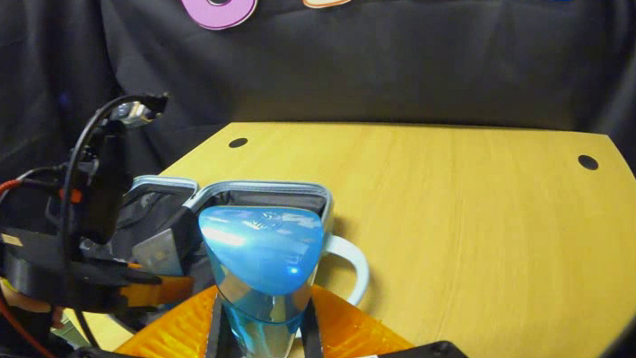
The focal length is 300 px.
Distance of the blue bottle near 261,270 relative to the spot at 225,91? Use a full sentence.
The direct distance between the spot at 225,91 and the blue bottle near 261,270 works out to 795 millimetres.
If I drew a straight line from the spot at 208,133 to the spot at 267,31, how long would it be? Use a full sentence.
In the real scene, the spot at 208,133 and the spot at 267,31 are separated by 433 millimetres, point to point.
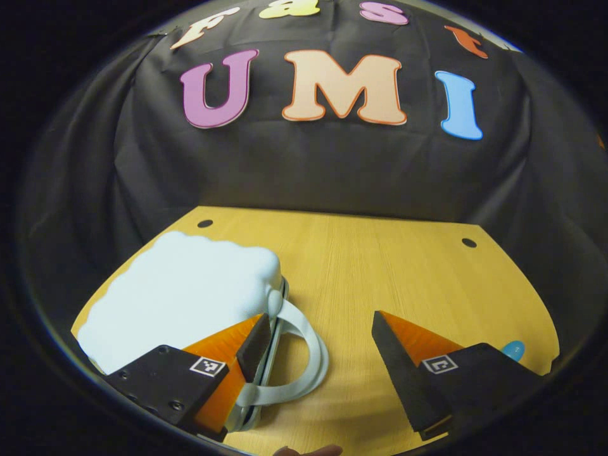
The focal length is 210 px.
Distance of the spot at 203,100 relative to the bench near 396,266? Use a full sentence.
The direct distance between the bench near 396,266 and the spot at 203,100 works out to 756 millimetres.
If I drew a straight line from the spot at 287,106 to the spot at 310,199, how long would it be? Use a full sentence.
In the real scene, the spot at 287,106 and the spot at 310,199 are separated by 329 millimetres, point to point.
